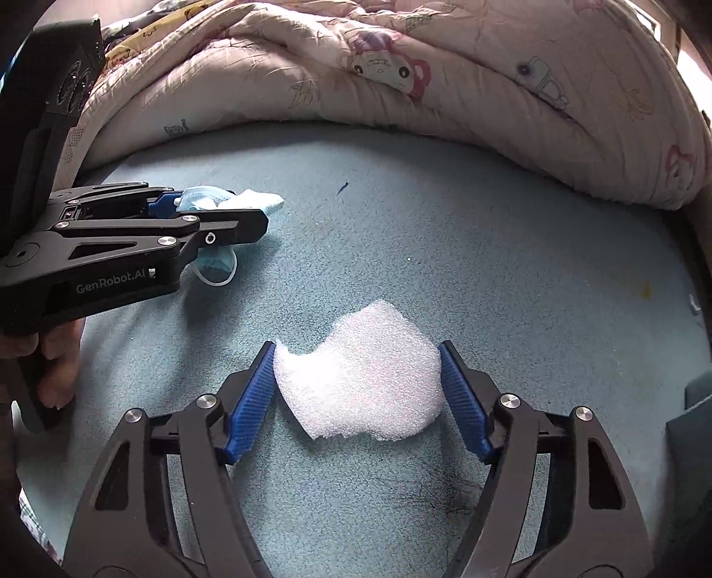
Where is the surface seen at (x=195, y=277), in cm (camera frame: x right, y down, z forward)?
(-10.3, -0.2, 15.3)

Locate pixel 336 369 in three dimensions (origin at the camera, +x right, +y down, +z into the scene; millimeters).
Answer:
(-9, 38, 112)

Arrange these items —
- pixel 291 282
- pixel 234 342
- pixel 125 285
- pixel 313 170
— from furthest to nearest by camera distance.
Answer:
pixel 313 170 > pixel 291 282 > pixel 234 342 > pixel 125 285

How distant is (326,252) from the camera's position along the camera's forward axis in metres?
0.163

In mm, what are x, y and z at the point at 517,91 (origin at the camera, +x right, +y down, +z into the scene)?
(139, -164, 165)

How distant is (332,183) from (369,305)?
0.388ft

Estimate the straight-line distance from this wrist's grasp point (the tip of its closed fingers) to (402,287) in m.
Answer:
0.044

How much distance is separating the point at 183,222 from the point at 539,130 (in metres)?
0.269

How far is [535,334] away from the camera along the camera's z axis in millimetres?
127

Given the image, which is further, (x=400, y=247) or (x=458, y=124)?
(x=458, y=124)

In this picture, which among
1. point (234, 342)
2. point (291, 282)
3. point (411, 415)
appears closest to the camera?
point (411, 415)

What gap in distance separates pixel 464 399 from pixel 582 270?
15.9 centimetres

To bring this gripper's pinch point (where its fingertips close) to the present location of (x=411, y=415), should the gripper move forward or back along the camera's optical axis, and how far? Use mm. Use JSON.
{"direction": "back", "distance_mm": 30}

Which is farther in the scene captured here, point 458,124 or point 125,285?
point 458,124

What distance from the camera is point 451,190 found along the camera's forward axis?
0.204m

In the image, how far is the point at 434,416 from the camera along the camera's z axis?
10.0 cm

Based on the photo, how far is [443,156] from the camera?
23.8cm

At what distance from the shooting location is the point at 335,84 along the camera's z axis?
0.239 meters

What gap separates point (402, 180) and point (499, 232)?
0.088m

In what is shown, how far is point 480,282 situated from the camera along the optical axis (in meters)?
0.149

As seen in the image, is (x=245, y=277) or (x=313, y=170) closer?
(x=245, y=277)

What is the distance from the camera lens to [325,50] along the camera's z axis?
0.219 metres

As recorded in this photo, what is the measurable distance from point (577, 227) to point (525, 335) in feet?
0.463

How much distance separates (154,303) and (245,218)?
3.47 inches

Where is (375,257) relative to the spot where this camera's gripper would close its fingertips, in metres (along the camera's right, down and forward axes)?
(0.010, -0.050, 0.031)

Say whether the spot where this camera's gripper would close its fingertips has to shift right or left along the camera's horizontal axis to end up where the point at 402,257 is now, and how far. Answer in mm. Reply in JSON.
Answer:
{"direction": "right", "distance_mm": 26}

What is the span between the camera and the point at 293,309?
139 mm
